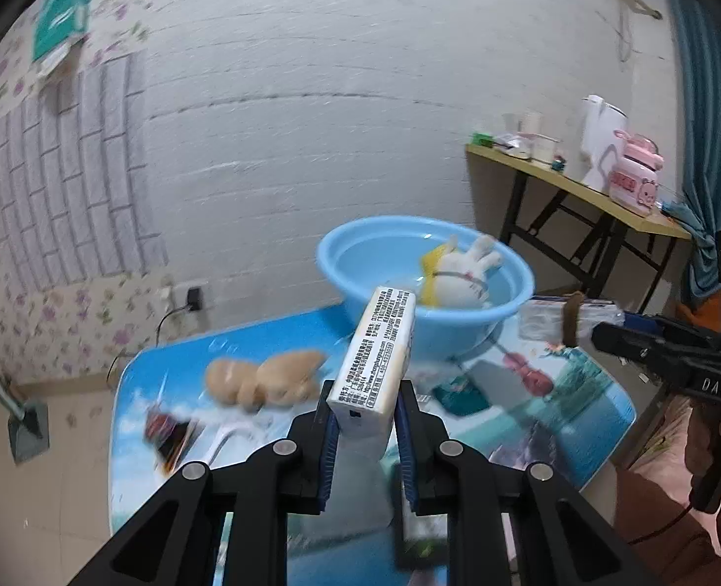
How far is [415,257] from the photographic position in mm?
450

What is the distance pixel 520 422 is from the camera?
25.3 centimetres

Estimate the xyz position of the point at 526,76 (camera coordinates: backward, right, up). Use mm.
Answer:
(-718, 557, 753)

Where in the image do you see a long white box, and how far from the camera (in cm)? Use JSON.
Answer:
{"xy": [378, 351], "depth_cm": 11.0}

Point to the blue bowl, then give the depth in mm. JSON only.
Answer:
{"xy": [371, 265], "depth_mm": 427}

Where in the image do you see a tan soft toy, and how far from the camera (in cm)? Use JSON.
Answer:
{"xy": [265, 376], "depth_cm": 24.7}

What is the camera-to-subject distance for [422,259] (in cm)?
34.9

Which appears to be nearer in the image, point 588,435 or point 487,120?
point 588,435

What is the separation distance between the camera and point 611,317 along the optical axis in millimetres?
166

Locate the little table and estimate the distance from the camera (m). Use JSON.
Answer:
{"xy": [585, 425], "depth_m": 0.239}

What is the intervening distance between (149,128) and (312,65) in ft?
1.361

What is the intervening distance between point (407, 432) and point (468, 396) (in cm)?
22.2

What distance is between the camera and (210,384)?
0.779ft

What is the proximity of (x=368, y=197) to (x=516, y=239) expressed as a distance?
695mm

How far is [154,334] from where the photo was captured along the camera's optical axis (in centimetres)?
79.7

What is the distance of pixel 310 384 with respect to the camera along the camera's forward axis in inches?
10.05

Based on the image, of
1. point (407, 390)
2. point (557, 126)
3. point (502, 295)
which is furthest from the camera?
point (557, 126)

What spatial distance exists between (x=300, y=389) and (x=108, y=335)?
0.910 meters

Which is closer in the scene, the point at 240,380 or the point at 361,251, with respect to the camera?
the point at 240,380

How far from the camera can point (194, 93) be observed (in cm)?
50.7

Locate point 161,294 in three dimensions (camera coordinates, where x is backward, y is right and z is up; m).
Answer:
(-0.728, -0.568, 0.005)
